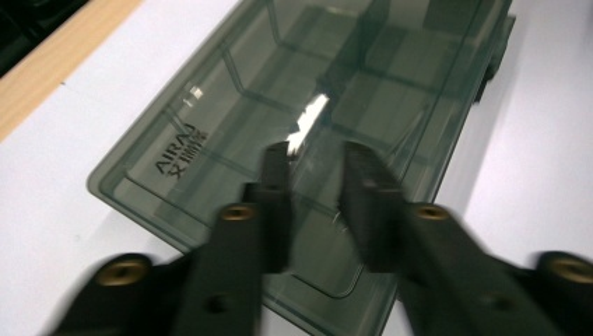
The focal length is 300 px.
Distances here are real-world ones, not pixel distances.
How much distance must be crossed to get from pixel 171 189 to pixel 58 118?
119mm

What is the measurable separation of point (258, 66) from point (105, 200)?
0.13m

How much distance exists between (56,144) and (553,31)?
338 millimetres

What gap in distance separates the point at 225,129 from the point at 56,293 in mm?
127

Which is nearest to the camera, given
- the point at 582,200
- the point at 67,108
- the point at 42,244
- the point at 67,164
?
the point at 582,200

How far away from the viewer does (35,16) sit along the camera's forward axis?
779 millimetres

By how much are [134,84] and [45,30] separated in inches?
34.67

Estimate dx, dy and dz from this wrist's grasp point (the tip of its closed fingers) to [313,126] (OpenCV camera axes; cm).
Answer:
(0.1, -2.7, 7.1)

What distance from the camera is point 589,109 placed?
16.7 cm

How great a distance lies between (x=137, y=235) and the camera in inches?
6.65

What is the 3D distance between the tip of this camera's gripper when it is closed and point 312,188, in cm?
5.5

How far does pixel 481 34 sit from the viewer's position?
0.19m

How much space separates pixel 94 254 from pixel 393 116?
18.7 cm

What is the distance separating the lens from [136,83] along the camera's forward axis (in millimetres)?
224

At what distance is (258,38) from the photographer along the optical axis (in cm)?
19.6

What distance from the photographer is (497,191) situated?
15.3cm

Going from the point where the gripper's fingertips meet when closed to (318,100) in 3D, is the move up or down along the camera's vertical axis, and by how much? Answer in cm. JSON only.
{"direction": "up", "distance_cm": 4.5}

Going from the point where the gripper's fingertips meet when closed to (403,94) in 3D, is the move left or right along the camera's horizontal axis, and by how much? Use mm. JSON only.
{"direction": "right", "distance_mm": 56}

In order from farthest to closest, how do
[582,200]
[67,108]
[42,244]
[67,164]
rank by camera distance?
[67,108] → [67,164] → [42,244] → [582,200]

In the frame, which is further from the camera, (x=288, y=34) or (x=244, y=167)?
(x=288, y=34)

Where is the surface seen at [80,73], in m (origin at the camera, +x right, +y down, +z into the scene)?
(-0.170, -0.074, 0.236)

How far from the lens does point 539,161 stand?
0.516ft

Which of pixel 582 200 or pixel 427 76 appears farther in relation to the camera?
pixel 427 76

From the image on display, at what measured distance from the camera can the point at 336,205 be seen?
16.0 cm

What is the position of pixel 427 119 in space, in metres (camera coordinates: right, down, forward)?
(0.076, -0.028, 0.176)

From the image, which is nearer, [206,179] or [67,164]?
[206,179]

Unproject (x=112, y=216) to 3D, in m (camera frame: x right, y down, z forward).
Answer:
(-0.107, 0.028, 0.176)
